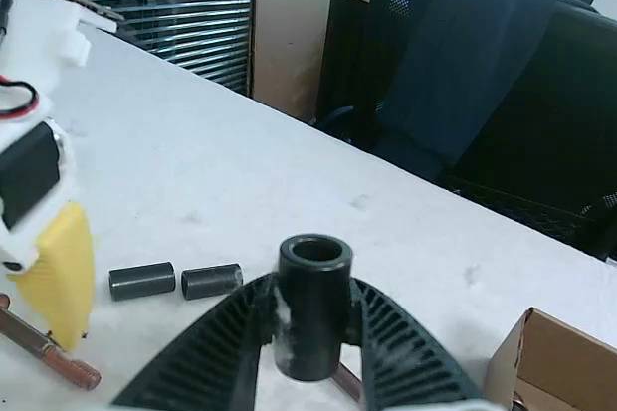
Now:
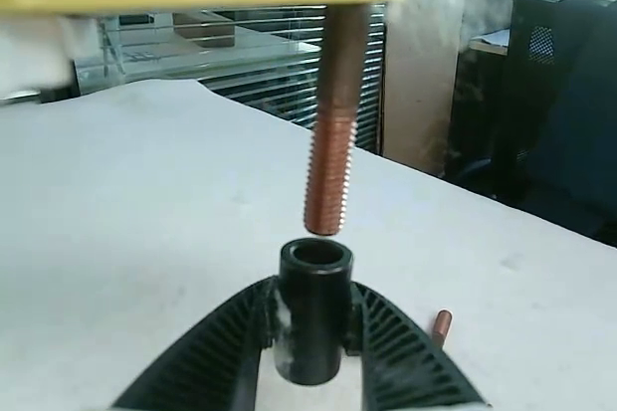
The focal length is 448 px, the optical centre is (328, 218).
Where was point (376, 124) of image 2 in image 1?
[246, 64]
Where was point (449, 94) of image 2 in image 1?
[321, 38]
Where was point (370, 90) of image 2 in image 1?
[240, 25]
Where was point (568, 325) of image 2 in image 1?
[403, 258]
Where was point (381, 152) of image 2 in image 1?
[251, 94]
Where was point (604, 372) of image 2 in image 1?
[428, 296]
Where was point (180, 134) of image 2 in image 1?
[5, 55]
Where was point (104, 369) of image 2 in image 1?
out of view
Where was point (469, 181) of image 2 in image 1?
[333, 127]
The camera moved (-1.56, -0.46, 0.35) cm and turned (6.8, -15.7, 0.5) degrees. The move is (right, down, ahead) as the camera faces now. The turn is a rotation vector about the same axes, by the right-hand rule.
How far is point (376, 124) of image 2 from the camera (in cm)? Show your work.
Same point in image 1: (246, 64)
Lens distortion: small
Without the rotation = (246, 64) rotated by (-6.8, 15.7, -0.5) degrees = (369, 123)
Shift in x = 369 - 376 = -7 px, too small to triangulate
Depth ≈ 110.4 cm
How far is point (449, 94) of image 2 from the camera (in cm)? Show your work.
Same point in image 1: (321, 38)
Lens distortion: small
Without the rotation = (321, 38) rotated by (-6.8, 15.7, -0.5) degrees = (443, 92)
Shift in x = 443 - 449 = -6 px, too small to triangulate
Depth ≈ 131.9 cm
